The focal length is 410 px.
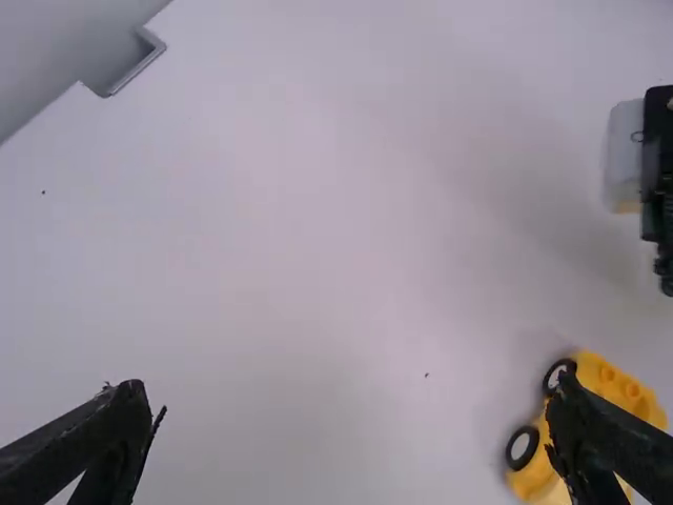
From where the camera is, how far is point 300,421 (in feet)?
0.829

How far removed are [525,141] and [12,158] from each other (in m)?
0.377

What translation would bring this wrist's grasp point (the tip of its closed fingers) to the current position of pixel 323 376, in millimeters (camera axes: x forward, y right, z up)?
(165, -15, -41)

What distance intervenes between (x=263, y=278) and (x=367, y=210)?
0.280 feet

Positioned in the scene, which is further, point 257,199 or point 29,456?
point 257,199

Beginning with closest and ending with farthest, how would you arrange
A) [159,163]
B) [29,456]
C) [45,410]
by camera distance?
1. [29,456]
2. [45,410]
3. [159,163]

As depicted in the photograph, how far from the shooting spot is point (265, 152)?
299 mm

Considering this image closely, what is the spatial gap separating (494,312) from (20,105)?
1.257 feet

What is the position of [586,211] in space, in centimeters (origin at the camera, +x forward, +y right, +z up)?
(29.1, 17.2, 3.2)

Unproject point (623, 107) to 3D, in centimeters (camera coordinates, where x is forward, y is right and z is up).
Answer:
(15.9, 10.9, 5.8)

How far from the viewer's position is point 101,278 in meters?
0.274

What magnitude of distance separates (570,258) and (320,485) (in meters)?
0.222

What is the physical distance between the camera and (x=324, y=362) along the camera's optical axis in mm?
262

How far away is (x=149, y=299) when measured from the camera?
27.1 centimetres

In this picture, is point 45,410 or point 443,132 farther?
point 443,132

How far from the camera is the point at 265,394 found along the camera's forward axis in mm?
257

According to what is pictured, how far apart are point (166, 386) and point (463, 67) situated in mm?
315

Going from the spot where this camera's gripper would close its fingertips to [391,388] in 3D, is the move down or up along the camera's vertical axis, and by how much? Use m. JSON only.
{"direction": "down", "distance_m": 0.049}

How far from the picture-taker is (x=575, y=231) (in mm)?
288

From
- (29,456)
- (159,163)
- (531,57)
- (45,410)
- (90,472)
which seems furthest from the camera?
(531,57)

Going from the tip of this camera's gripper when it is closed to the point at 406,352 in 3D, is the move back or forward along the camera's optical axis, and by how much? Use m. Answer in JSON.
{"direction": "forward", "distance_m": 0.170}

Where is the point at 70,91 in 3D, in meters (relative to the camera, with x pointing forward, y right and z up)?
(0.311, -0.210, 0.127)

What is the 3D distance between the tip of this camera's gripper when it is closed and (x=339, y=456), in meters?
0.176

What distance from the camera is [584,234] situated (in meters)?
0.287

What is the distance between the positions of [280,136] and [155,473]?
0.775ft

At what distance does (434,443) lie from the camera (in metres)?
0.251

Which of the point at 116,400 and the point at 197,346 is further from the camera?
the point at 197,346
